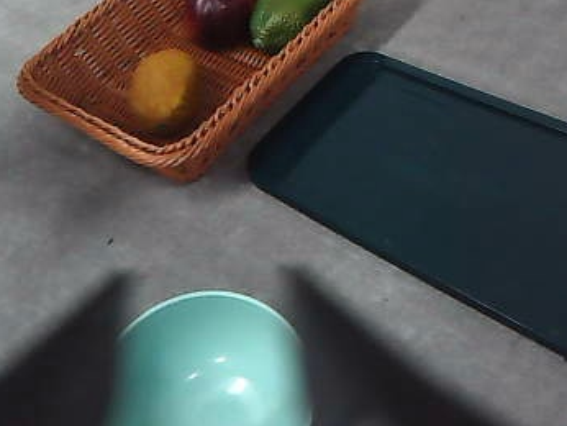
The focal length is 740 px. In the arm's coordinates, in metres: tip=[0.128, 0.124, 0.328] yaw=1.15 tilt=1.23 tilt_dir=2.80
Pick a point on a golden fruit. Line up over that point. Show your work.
Golden fruit: pixel (164, 87)
Spot straight below the gripper: below the image
Offset right in the image ≈ -0.085 m
Offset up in the image ≈ 0.355 m
Image right, in the arm's axes = (cos(yaw), sin(yaw)) = (cos(1.15), sin(1.15)) = (0.408, 0.913)
Image up, in the arm's axes = (-sin(yaw), cos(yaw)) = (-0.913, 0.408)
Move = offset right × image right + offset up × image up = -0.085 × (0.408, 0.913) + 0.355 × (-0.913, 0.408) = (-0.359, 0.067) m
Target = tip + move = (0.128, 0.124) + (-0.359, 0.067) = (-0.231, 0.191) m
Distance to move = √((-0.359)² + 0.067²) = 0.365 m
Lined up before the move (within 0.02 m)? 0.365 ≥ 0.02, so no
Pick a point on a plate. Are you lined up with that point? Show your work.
Plate: pixel (479, 199)
Spot straight below the gripper: below the image
Offset right in the image ≈ 0.119 m
Offset up in the image ≈ 0.263 m
Image right, in the arm's axes = (cos(yaw), sin(yaw)) = (cos(1.15), sin(1.15)) = (0.408, 0.913)
Image up, in the arm's axes = (-sin(yaw), cos(yaw)) = (-0.913, 0.408)
Move = offset right × image right + offset up × image up = 0.119 × (0.408, 0.913) + 0.263 × (-0.913, 0.408) = (-0.192, 0.216) m
Target = tip + move = (0.128, 0.124) + (-0.192, 0.216) = (-0.064, 0.340) m
Distance to move = √((-0.192)² + 0.216²) = 0.289 m
Lined up (within 0.02 m)? 0.289 ≥ 0.02, so no
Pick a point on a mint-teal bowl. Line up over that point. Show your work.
Mint-teal bowl: pixel (204, 398)
Spot straight below the gripper: below the image
Offset right in the image ≈ -0.069 m
Offset up in the image ≈ 0.142 m
Image right, in the arm's axes = (cos(yaw), sin(yaw)) = (cos(1.15), sin(1.15)) = (0.408, 0.913)
Image up, in the arm's axes = (-sin(yaw), cos(yaw)) = (-0.913, 0.408)
Move = offset right × image right + offset up × image up = -0.069 × (0.408, 0.913) + 0.142 × (-0.913, 0.408) = (-0.158, -0.005) m
Target = tip + move = (0.128, 0.124) + (-0.158, -0.005) = (-0.030, 0.119) m
Distance to move = √((-0.158)² + (-0.005)²) = 0.158 m
Lined up before the move (within 0.02 m)? 0.158 ≥ 0.02, so no
